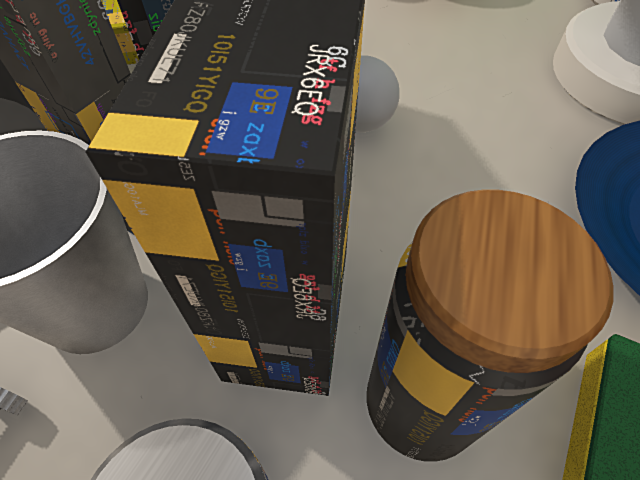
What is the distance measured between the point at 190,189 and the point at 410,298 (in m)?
0.071

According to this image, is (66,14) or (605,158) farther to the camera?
(605,158)

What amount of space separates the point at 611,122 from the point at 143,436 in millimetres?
408

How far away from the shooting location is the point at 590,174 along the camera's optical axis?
32.5 cm

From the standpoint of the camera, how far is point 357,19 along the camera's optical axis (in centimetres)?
14.3

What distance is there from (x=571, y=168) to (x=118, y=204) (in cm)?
33.6

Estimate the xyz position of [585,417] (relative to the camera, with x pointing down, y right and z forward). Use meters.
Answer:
(0.090, 0.135, 0.234)

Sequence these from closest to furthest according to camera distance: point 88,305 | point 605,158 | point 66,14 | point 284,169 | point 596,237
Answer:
point 284,169 < point 66,14 < point 88,305 < point 596,237 < point 605,158

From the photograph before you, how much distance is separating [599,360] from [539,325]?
0.161 meters

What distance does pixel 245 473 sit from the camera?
20.4cm

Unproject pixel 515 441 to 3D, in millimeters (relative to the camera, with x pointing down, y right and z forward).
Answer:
(106, 103, 243)

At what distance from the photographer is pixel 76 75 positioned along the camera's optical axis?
212 millimetres

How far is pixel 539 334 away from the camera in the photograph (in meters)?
0.119

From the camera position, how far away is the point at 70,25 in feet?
0.654

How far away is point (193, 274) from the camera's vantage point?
0.518 ft

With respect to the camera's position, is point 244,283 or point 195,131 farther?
point 244,283

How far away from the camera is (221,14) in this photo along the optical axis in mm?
145
